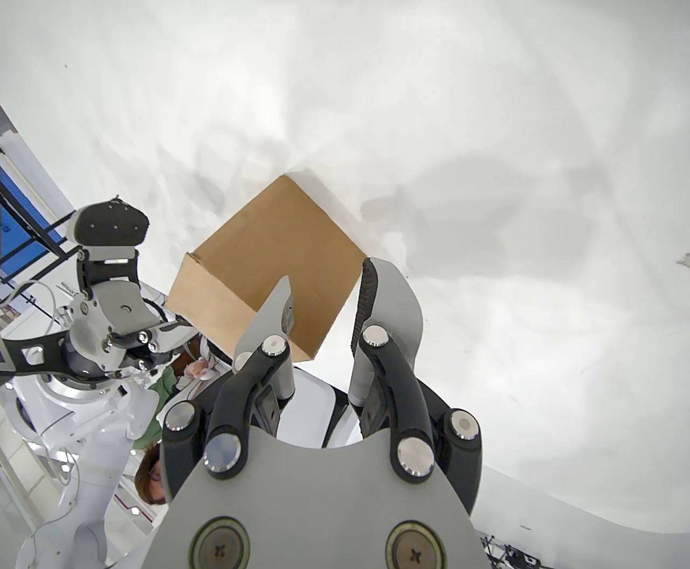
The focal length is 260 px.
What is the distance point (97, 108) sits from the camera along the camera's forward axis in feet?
0.679

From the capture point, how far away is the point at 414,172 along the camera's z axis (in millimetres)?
119

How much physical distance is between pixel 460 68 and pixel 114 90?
0.785ft

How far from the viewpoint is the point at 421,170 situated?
0.384ft

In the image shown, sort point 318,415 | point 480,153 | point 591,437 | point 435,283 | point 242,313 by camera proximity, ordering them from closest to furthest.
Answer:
point 480,153 → point 242,313 → point 435,283 → point 591,437 → point 318,415

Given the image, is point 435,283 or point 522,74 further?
point 435,283

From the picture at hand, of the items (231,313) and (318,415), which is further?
(318,415)

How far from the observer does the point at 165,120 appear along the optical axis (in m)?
0.178

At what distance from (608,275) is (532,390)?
0.122 meters

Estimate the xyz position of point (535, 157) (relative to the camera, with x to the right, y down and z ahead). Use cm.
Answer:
(7.5, -4.3, 9.1)

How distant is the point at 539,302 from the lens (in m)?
0.132

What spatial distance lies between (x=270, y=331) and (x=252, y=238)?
0.060 meters

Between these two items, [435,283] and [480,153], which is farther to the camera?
[435,283]

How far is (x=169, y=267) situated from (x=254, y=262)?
34.4 cm

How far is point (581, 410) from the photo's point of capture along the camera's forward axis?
0.564 ft

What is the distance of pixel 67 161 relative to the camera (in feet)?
1.038

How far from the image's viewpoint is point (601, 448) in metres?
0.190

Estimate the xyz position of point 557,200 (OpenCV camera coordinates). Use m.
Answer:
(0.088, -0.029, 0.097)

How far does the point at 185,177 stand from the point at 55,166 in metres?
0.320

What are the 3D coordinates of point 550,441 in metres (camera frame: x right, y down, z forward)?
(0.201, 0.157, 0.221)

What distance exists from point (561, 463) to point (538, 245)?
28.5 cm

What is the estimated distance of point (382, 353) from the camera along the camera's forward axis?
0.079 metres

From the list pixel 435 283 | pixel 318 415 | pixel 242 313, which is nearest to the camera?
pixel 242 313
